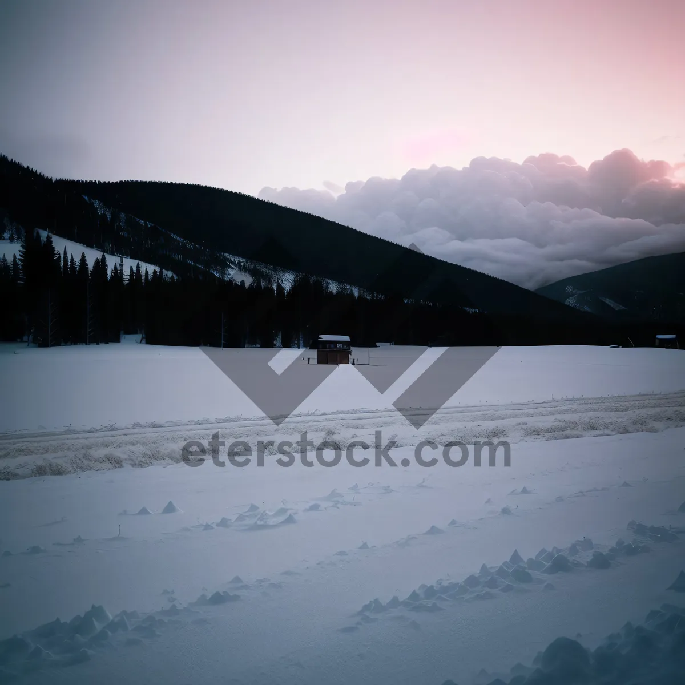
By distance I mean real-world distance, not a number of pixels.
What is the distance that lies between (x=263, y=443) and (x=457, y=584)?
8327 mm

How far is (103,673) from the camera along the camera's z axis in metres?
3.79

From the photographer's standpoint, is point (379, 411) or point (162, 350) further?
point (162, 350)

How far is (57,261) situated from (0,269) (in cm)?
794

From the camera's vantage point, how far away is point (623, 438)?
12.9m

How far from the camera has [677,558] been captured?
17.9 ft

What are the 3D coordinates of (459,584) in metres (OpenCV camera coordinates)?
(1.36, 2.80, 4.97)

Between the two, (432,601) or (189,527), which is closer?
(432,601)

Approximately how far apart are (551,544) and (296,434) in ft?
29.7

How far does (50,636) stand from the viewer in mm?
4219

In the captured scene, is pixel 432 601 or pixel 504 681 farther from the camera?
pixel 432 601

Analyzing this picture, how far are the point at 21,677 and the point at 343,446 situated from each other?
30.4 feet

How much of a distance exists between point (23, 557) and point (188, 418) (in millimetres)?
10686

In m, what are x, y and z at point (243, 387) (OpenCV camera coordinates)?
(-5.89, 2.66, 25.55)

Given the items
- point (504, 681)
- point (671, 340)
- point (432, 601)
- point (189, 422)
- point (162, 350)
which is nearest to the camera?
point (504, 681)

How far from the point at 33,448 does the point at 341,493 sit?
29.6ft

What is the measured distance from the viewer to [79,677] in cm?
374

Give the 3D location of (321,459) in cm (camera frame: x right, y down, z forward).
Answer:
(-56, 304, 1115)

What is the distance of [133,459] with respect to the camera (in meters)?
11.0

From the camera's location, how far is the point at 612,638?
13.2ft

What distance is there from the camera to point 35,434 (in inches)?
530

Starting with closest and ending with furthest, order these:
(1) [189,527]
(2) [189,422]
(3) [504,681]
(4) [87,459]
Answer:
(3) [504,681] → (1) [189,527] → (4) [87,459] → (2) [189,422]

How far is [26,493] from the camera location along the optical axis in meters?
8.45
